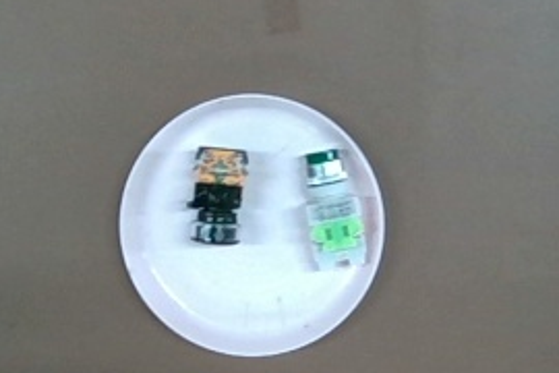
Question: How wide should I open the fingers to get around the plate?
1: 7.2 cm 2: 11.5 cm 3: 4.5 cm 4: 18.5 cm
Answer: 4

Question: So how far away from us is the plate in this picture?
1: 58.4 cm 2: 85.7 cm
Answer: 1

